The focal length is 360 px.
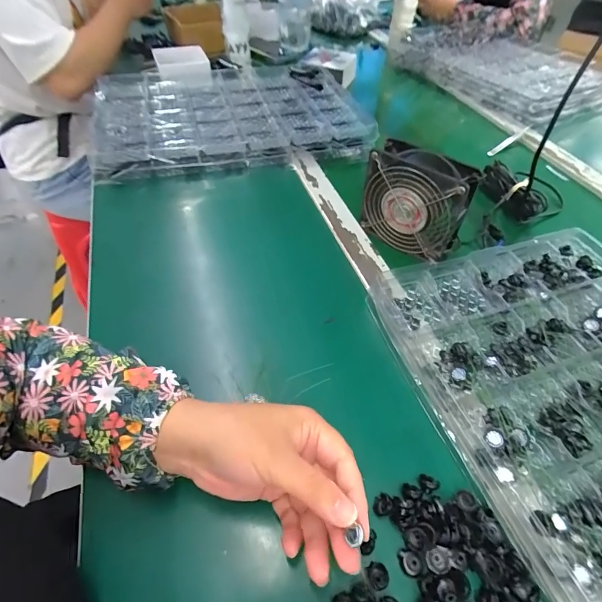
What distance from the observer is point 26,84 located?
28.69 inches

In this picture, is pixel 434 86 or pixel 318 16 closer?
pixel 434 86

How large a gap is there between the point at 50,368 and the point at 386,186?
381 mm

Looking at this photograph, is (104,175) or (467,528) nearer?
(467,528)

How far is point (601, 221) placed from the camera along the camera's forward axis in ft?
1.820

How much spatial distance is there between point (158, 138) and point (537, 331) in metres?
0.570

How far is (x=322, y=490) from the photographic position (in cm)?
20.2

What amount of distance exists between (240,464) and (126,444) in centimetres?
7.7

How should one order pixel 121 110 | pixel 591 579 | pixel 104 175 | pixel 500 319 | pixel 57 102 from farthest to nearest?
pixel 57 102, pixel 121 110, pixel 104 175, pixel 500 319, pixel 591 579

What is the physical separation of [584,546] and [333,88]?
773 mm

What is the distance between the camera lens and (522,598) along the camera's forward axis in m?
0.233

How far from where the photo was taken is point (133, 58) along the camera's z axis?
0.916 m

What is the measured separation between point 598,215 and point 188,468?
0.678 m

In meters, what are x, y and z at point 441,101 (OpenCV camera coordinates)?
(0.355, -0.503, 0.899)

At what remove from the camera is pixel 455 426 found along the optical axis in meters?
0.316

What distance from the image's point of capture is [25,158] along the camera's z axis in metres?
0.883

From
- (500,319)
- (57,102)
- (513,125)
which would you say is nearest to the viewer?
(500,319)

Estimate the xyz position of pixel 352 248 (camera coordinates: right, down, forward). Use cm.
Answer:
(6.7, -6.8, 46.2)

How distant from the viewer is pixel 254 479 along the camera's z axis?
20.7cm

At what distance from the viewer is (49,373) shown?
0.259 meters

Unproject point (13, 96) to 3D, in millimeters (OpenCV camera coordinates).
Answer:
(-615, -437, 763)

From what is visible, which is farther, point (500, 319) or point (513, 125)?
point (513, 125)

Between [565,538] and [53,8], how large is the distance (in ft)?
3.534
